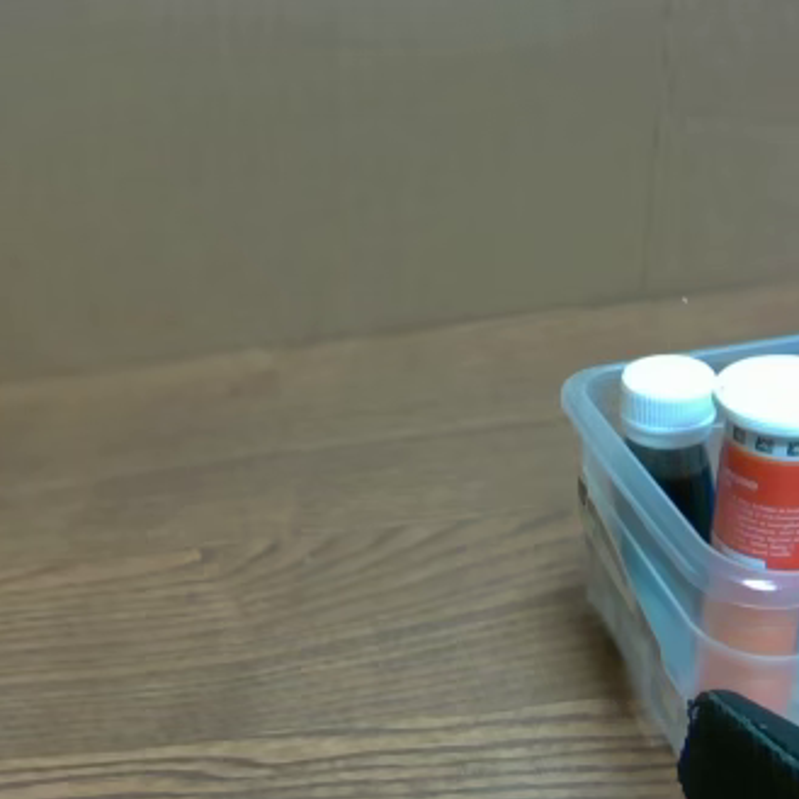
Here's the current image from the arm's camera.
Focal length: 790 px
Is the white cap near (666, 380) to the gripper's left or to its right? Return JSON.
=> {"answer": "right"}
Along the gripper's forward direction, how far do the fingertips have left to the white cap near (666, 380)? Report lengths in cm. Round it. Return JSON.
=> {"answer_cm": 17}
